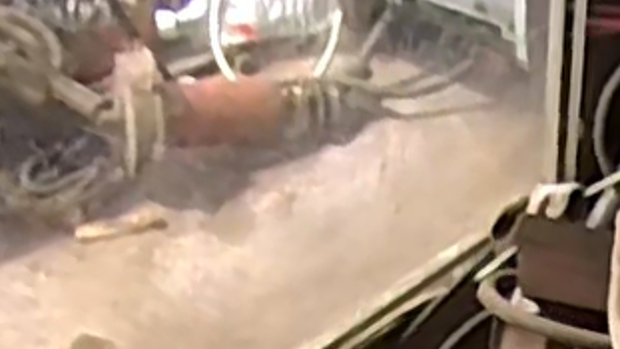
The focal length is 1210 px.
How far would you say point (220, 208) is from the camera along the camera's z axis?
129.5 centimetres

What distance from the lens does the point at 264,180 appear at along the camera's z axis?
4.350 ft

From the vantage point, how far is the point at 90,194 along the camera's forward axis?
51.29 inches

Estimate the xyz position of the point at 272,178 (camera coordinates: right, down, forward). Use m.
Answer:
(-0.041, 0.005, 1.332)

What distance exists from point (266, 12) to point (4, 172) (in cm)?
39.0

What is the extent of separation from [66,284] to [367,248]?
30.8cm

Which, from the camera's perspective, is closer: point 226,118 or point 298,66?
point 226,118

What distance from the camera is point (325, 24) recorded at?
4.932ft

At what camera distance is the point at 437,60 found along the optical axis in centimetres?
143.6

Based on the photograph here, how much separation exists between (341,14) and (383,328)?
1.908 feet

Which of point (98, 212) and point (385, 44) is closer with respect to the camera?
point (98, 212)

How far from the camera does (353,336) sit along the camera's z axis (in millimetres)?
1016

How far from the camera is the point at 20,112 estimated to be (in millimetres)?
1332

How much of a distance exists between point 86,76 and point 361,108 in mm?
314

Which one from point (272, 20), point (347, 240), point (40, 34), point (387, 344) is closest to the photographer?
point (387, 344)

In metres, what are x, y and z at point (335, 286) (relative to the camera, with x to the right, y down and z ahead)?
(0.026, 0.111, 1.201)

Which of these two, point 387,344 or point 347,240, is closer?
point 387,344

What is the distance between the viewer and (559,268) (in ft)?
2.846

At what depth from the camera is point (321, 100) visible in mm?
1378

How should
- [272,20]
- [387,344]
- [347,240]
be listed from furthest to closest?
[272,20] → [347,240] → [387,344]

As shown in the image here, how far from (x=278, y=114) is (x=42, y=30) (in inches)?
10.59

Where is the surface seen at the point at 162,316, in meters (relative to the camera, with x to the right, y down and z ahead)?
(-0.148, 0.143, 1.230)

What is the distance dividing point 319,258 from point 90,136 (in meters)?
0.300
